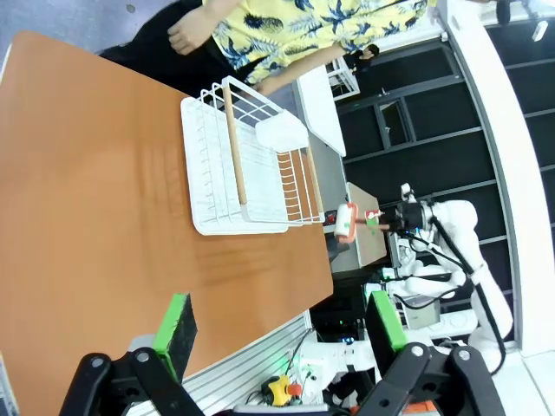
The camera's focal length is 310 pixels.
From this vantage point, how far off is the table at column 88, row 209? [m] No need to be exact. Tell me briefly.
Somewhere near 0.4 m.
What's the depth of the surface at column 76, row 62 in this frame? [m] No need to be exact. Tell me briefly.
The depth is 0.4 m.
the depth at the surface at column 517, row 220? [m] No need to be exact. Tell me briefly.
3.0 m.
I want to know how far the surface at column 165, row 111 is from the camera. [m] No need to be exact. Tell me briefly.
I'd estimate 0.6 m.
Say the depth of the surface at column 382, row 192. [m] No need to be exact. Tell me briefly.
About 3.9 m.
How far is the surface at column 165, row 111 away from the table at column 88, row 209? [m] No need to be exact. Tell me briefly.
About 0.3 m, straight-line.
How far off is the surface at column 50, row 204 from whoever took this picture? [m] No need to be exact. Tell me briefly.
Close to 0.4 m.
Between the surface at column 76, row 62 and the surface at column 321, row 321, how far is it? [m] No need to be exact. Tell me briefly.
It comes to 2.5 m.
